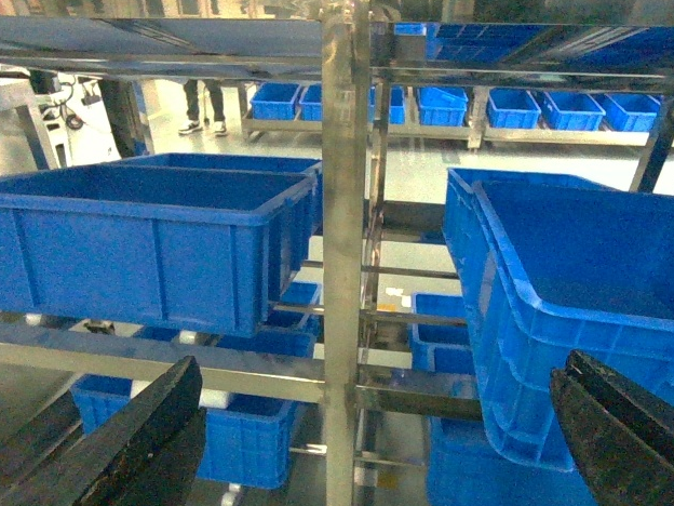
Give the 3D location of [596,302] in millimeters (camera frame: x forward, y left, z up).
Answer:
(677, -411, -78)

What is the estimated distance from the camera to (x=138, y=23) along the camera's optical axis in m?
0.40

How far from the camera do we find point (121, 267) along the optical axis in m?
0.57

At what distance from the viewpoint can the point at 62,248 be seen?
1.892 feet

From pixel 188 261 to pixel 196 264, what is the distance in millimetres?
10

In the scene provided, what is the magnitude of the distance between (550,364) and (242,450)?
63.6cm

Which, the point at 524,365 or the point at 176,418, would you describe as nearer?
the point at 176,418

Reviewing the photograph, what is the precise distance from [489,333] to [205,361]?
0.34 m

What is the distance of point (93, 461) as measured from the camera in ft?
0.23

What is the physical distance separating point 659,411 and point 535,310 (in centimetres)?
26.2

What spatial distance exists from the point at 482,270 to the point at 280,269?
28.4cm

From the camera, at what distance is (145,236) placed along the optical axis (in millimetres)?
548

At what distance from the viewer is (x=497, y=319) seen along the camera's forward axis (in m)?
0.44

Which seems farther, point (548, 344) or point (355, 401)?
point (355, 401)

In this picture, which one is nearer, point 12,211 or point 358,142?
point 358,142

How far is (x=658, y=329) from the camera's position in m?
0.31

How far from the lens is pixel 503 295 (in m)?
0.42

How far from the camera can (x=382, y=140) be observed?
109.9 centimetres

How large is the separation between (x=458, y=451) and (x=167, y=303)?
543 millimetres

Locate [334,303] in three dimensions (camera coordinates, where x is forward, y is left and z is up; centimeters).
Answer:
(45.6, 0.3, -5.3)

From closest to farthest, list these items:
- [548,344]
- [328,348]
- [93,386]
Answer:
1. [548,344]
2. [328,348]
3. [93,386]

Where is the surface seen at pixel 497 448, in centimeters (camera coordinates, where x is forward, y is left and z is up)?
(39.6, -14.9, -18.2)

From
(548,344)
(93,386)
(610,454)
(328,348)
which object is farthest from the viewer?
(93,386)
